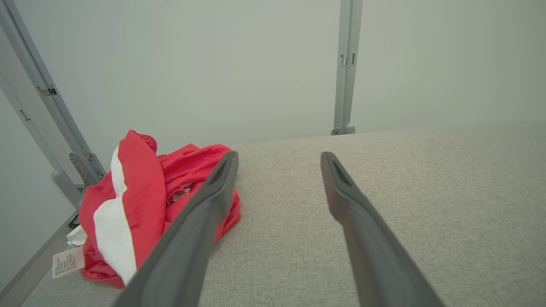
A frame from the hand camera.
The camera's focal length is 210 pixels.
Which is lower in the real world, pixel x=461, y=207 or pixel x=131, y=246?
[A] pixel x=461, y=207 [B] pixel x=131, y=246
[A] pixel x=461, y=207
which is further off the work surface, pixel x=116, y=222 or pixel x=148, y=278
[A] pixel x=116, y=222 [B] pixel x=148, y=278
[B] pixel x=148, y=278
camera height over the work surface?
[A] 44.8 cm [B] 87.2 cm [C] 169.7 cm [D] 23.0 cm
[D] 23.0 cm
